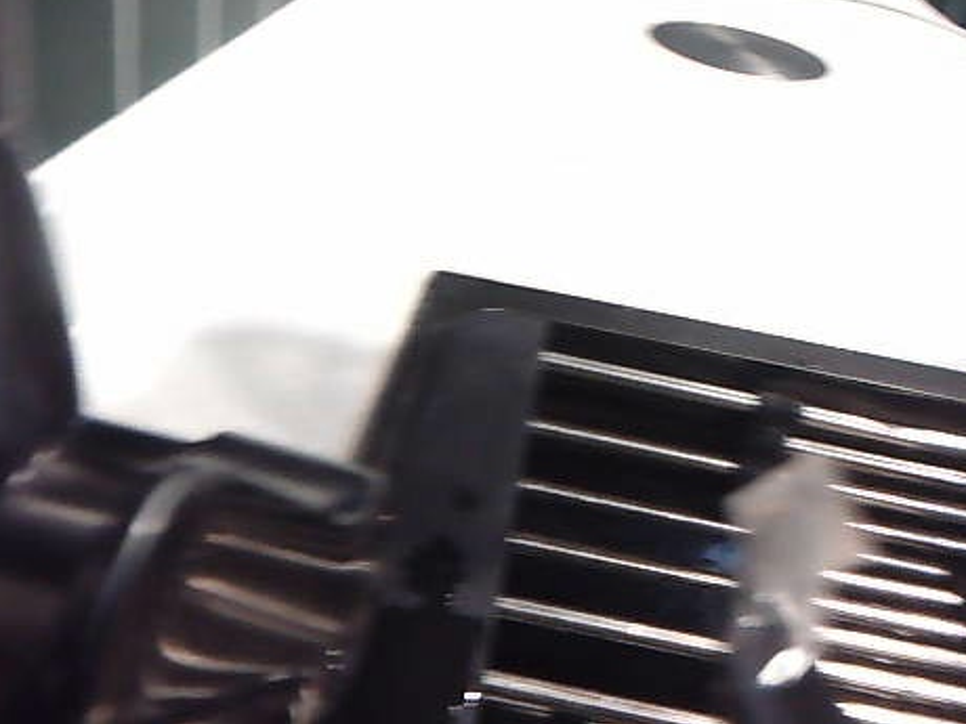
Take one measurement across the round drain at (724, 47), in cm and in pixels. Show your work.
Real span ≈ 15.7 cm
Edge pixels: (651, 33), (824, 68)
Apparent span = √((824 − 651)² + (68 − 33)²) = 177 px
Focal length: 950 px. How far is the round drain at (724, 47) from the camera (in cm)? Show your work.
Distance from the camera = focal length × real span / apparent span = 950 × 15.7 / 177 = 84.3 cm
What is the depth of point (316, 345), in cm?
34.9
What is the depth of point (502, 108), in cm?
62.1
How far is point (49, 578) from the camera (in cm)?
14.4
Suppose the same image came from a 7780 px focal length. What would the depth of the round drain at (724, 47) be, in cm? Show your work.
Distance from the camera = focal length × real span / apparent span = 7780 × 15.7 / 177 = 690.1 cm
